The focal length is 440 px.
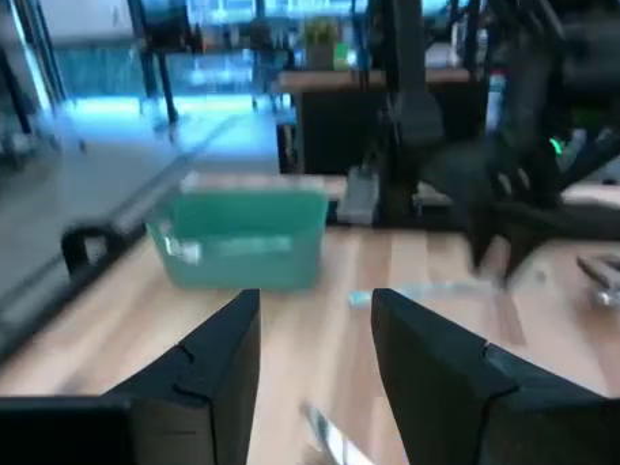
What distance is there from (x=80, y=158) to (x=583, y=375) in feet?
13.278

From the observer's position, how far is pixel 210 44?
3.797 metres

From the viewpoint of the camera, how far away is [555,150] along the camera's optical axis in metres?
0.372

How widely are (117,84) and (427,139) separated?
15.458 ft

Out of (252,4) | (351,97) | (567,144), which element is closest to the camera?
(567,144)

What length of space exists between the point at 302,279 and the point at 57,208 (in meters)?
2.814

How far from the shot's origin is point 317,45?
6.526 ft

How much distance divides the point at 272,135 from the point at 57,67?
8.172ft

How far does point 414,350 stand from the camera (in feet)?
0.270

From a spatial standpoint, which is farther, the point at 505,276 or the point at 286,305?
the point at 286,305

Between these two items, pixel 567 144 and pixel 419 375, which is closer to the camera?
pixel 419 375

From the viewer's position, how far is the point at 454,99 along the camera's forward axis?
1.651 m

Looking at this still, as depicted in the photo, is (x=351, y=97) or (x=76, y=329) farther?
(x=351, y=97)

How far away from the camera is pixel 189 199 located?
1.887ft

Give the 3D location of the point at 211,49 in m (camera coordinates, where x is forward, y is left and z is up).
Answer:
(3.833, 0.877, 1.619)

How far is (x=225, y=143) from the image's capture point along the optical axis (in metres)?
3.828

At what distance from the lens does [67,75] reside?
444.5 cm

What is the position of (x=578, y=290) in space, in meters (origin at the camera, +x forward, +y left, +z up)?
(0.490, -0.285, -0.062)

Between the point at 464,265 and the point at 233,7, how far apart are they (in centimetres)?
403.4

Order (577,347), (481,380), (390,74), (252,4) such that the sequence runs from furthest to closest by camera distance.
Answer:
(252,4) → (390,74) → (577,347) → (481,380)

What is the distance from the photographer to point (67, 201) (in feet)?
9.364

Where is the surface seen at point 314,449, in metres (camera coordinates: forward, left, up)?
(0.327, -0.003, -0.161)

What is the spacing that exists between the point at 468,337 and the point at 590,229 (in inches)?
12.37
